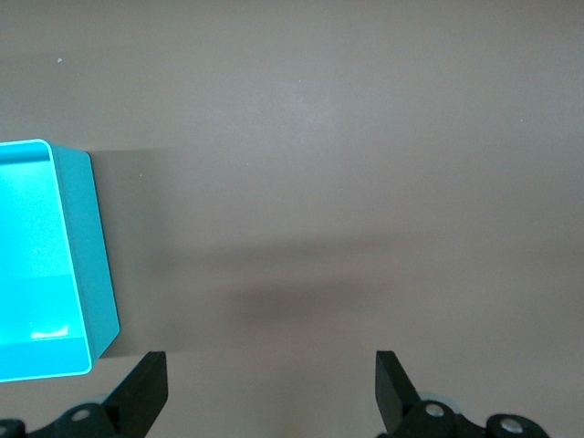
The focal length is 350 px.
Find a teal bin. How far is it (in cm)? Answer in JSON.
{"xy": [59, 323], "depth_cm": 58.5}
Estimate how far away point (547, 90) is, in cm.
52.5
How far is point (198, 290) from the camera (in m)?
0.576
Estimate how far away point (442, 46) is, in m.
0.515
